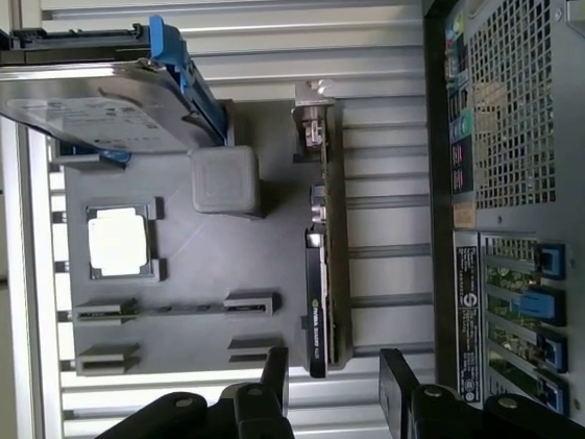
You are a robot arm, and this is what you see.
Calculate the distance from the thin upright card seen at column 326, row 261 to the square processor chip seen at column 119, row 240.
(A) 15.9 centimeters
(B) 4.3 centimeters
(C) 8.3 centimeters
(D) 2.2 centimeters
A
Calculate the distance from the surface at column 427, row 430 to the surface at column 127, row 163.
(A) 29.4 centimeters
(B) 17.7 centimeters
A
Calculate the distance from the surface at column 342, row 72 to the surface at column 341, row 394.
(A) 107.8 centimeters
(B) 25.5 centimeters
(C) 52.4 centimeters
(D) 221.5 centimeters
B
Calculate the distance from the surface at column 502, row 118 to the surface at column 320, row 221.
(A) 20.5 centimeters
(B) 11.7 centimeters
B
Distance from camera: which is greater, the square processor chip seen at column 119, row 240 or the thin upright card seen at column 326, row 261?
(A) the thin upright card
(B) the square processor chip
B
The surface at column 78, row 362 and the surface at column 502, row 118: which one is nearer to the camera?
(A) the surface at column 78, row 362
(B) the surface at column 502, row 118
B
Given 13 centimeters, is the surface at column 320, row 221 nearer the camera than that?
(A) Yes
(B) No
B
